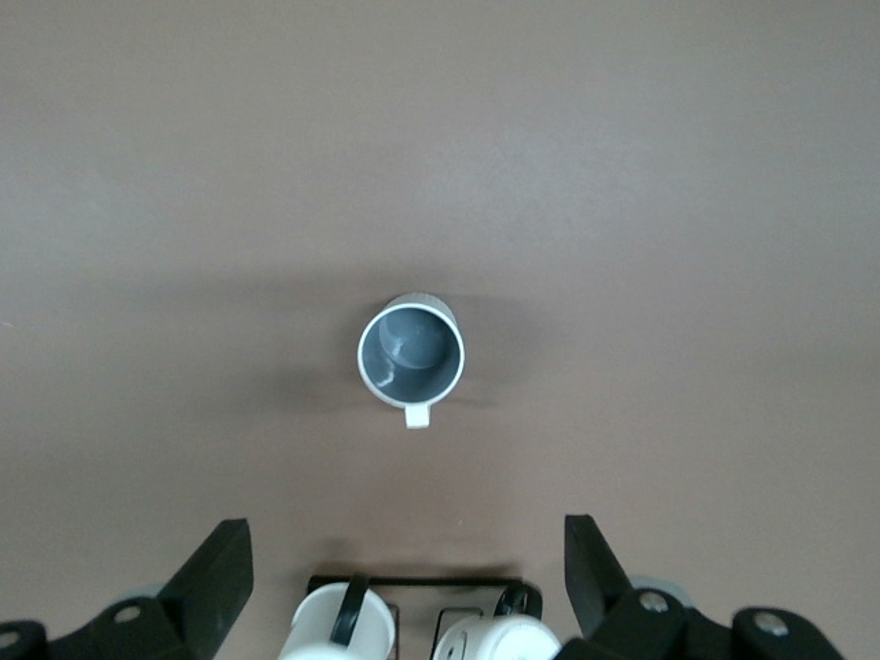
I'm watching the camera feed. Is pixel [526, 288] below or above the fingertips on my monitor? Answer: above
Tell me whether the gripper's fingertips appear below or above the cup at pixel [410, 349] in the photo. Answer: below
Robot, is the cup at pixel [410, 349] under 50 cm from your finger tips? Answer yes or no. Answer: yes
